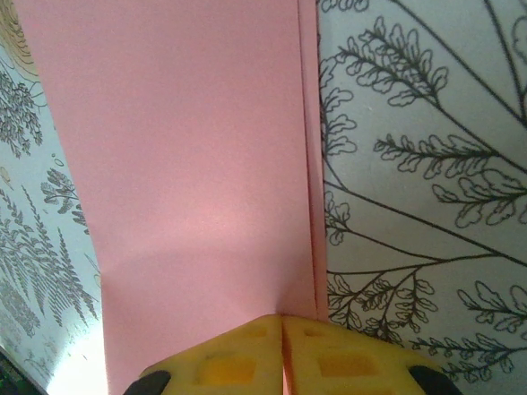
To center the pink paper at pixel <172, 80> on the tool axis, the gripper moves 3 centimeters left and 6 centimeters up.
